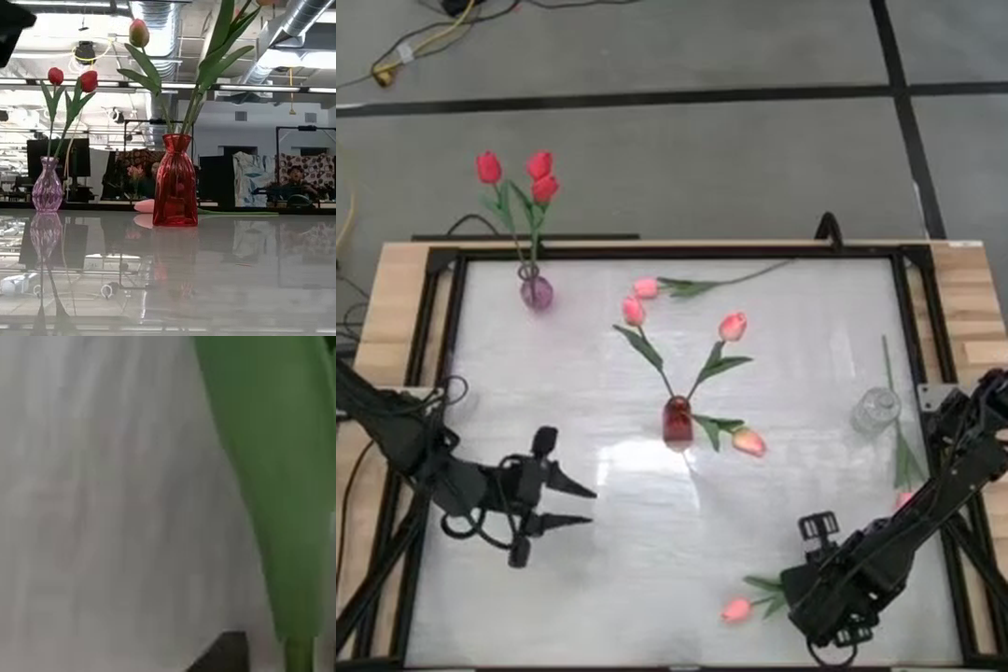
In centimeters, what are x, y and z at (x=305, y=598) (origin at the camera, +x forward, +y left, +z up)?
(10.6, -2.4, -1.6)

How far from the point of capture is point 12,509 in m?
0.12

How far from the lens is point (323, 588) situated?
10.7 cm

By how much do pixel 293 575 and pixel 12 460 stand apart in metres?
0.05

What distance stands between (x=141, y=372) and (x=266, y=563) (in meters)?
0.04

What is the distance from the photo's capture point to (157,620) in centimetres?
11.2

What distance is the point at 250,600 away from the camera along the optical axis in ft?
0.36

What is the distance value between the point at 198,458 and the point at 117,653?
39 millimetres

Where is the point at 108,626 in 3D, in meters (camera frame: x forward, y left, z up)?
(0.114, 0.010, -0.022)

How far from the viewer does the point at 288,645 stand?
0.354 feet

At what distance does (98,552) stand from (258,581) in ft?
0.09

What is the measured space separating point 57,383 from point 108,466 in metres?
0.01

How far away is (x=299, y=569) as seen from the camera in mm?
105

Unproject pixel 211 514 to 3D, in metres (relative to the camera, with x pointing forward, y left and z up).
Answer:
(0.106, -0.008, -0.002)

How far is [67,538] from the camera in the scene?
4.37 inches

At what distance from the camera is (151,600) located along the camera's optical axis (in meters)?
0.11

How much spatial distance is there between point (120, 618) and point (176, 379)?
0.140 ft

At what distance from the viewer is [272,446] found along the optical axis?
0.10 metres
